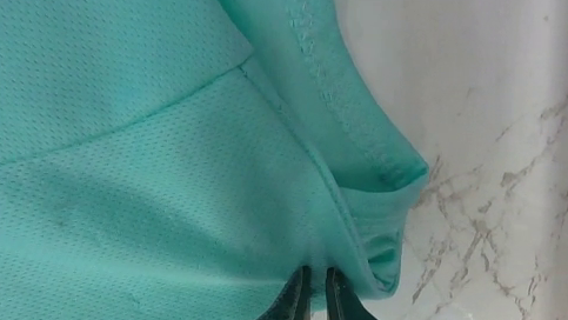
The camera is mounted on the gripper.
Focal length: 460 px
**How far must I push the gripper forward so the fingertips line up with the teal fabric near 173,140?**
approx. 1.6 cm

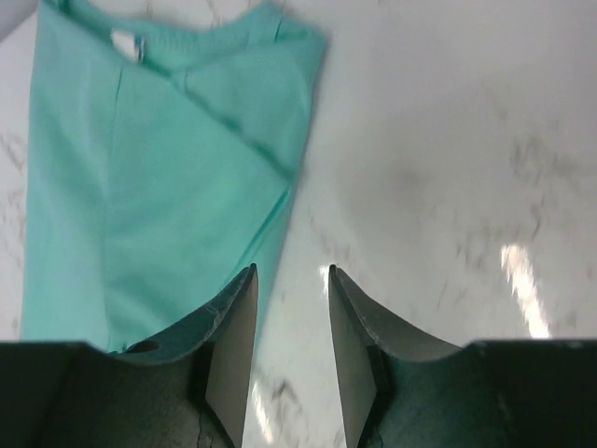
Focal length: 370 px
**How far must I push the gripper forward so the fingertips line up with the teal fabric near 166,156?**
approx. 10.4 cm

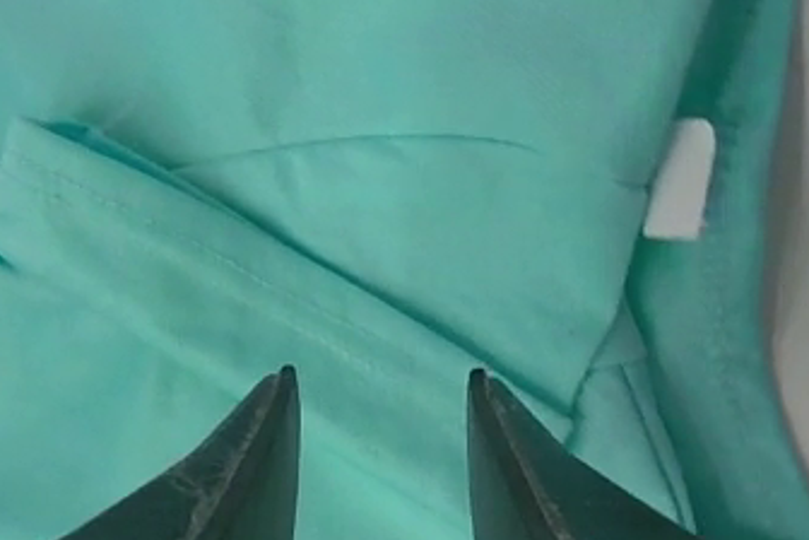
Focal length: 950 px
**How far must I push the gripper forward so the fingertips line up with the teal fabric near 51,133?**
approx. 11.3 cm

